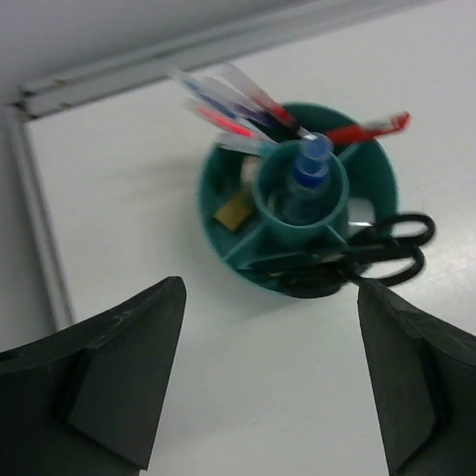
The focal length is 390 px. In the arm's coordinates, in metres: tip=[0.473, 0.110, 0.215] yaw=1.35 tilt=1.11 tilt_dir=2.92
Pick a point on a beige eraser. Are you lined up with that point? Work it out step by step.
Beige eraser: pixel (232, 211)
Spot straight below the gripper: (276, 313)
Gap right in the picture ≈ -0.037 m
Gap up in the picture ≈ 0.084 m
Picture right, in the arm's axes = (cos(yaw), sin(yaw)) = (cos(1.35), sin(1.35)) = (0.219, 0.976)
Picture up, in the arm's axes = (-sin(yaw), cos(yaw)) = (-0.976, 0.219)
Move = gap right * picture right + gap up * picture up = -0.037 * (0.219, 0.976) + 0.084 * (-0.976, 0.219) = (-0.090, -0.018) m
New position = tip + move = (0.473, 0.110) + (-0.090, -0.018) = (0.383, 0.092) m
Length of the move = sqrt((-0.090)^2 + (-0.018)^2) = 0.092 m
Lined up (within 0.02 m)? 0.092 >= 0.02, so no
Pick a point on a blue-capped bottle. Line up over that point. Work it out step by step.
Blue-capped bottle: pixel (311, 167)
Spot straight below the gripper: (276, 313)
Gap right in the picture ≈ 0.023 m
Gap up in the picture ≈ 0.081 m
Picture right, in the arm's axes = (cos(yaw), sin(yaw)) = (cos(1.35), sin(1.35)) = (0.219, 0.976)
Picture up, in the arm's axes = (-sin(yaw), cos(yaw)) = (-0.976, 0.219)
Move = gap right * picture right + gap up * picture up = 0.023 * (0.219, 0.976) + 0.081 * (-0.976, 0.219) = (-0.074, 0.040) m
New position = tip + move = (0.473, 0.110) + (-0.074, 0.040) = (0.399, 0.150) m
Length of the move = sqrt((-0.074)^2 + 0.040^2) = 0.084 m
Lined up to begin with (within 0.02 m)? 0.084 >= 0.02, so no
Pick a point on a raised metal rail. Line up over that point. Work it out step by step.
Raised metal rail: pixel (40, 228)
Spot straight below the gripper: (276, 313)
Gap right in the picture ≈ -0.245 m
Gap up in the picture ≈ 0.087 m
Picture right, in the arm's axes = (cos(yaw), sin(yaw)) = (cos(1.35), sin(1.35)) = (0.219, 0.976)
Picture up, in the arm's axes = (-sin(yaw), cos(yaw)) = (-0.976, 0.219)
Move = gap right * picture right + gap up * picture up = -0.245 * (0.219, 0.976) + 0.087 * (-0.976, 0.219) = (-0.139, -0.220) m
New position = tip + move = (0.473, 0.110) + (-0.139, -0.220) = (0.334, -0.110) m
Length of the move = sqrt((-0.139)^2 + (-0.220)^2) = 0.260 m
Lined up to begin with (within 0.02 m)? 0.260 >= 0.02, so no
